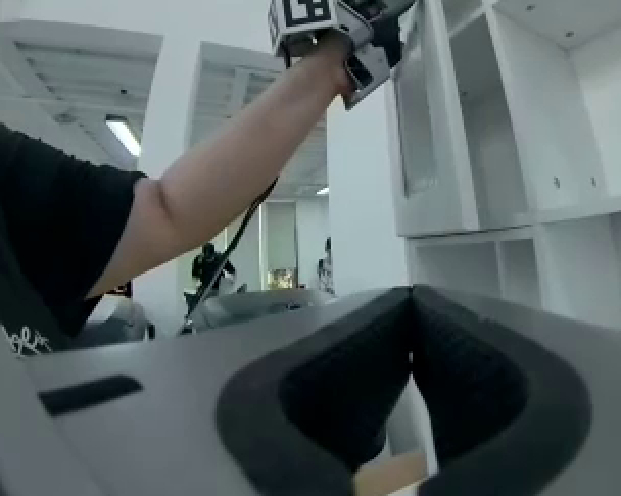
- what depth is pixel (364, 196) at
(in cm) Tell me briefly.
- From the lens, pixel (364, 196) is about 130.9 centimeters away.
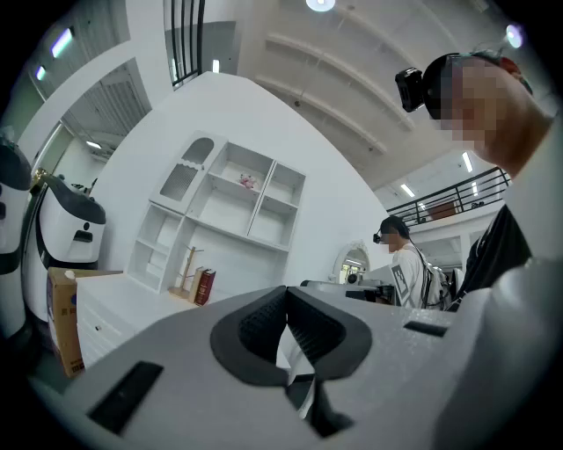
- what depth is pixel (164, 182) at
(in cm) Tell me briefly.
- From the lens, pixel (164, 182) is about 67.1 centimeters away.
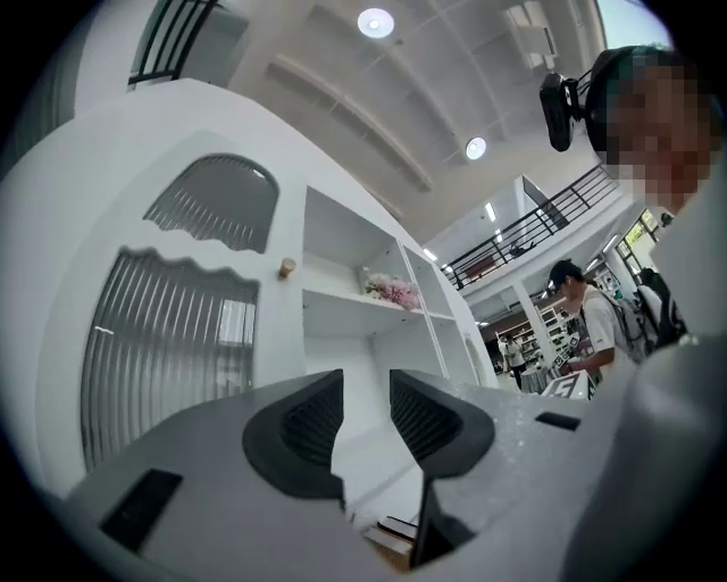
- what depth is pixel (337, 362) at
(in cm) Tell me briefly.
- From the lens, pixel (337, 362) is about 48.8 centimeters away.
